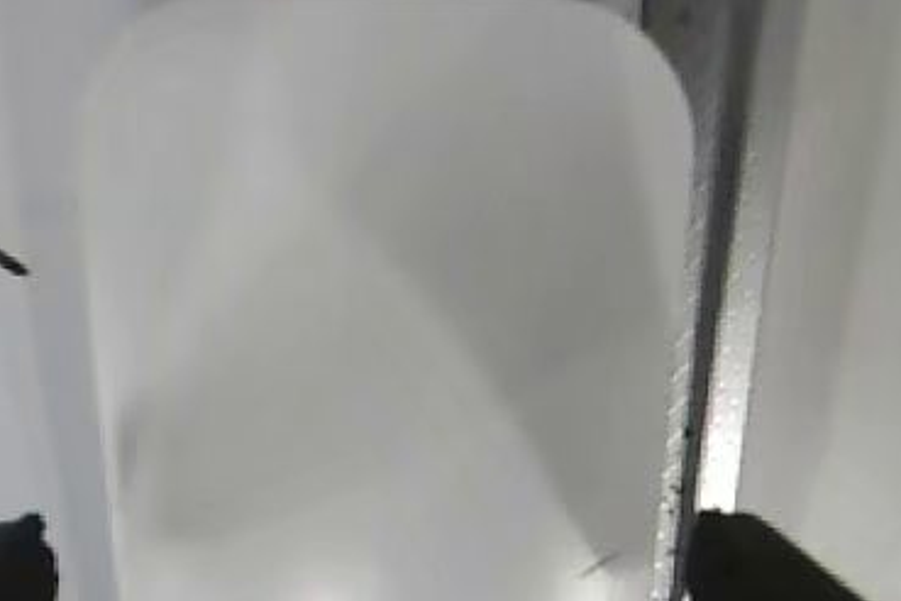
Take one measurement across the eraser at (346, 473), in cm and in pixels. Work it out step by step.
True size ≈ 6.4 cm
Edge pixels: (112, 468), (661, 482)
Apparent size = √((661 − 112)² + (482 − 468)²) = 549 px
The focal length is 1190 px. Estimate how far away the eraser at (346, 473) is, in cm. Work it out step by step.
Depth = focal length × true size / apparent size = 1190 × 6.4 / 549 = 13.9 cm
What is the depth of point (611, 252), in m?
0.126
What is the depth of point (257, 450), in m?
0.140
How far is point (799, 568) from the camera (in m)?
0.103
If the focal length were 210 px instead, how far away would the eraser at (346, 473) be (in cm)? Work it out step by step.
Depth = focal length × true size / apparent size = 210 × 6.4 / 549 = 2.4 cm
